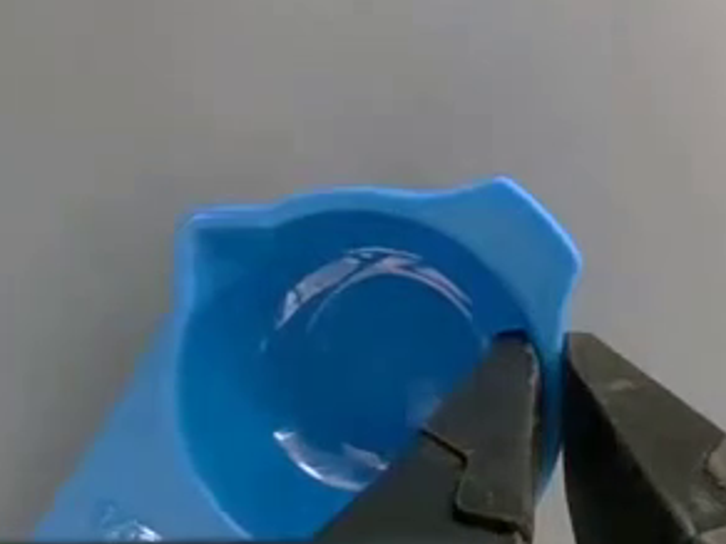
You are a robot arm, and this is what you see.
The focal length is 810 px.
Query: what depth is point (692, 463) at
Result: 6.7 cm
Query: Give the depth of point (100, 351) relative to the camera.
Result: 14.7 cm
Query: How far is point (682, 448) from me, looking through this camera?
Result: 7.0 cm
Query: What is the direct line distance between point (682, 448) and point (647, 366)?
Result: 8.2 cm
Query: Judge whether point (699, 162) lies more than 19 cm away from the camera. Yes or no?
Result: No
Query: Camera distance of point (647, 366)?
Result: 14.8 cm
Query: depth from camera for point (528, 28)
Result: 14.1 cm
